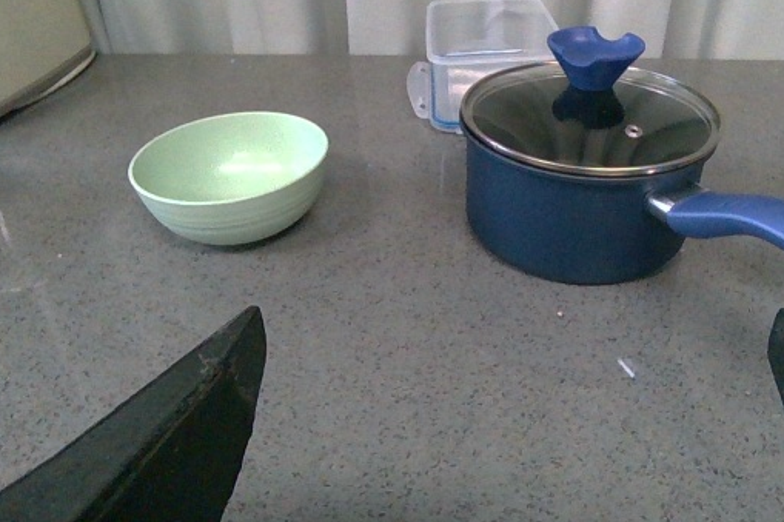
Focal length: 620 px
What's the grasp width for the green bowl at (231, 177)? Answer in cm. Return JSON.

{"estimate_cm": 11.9}

Which one is deeper in the image, the green bowl at (231, 177) or the lidded pot at (586, 187)? Return JSON.

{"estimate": "green bowl"}

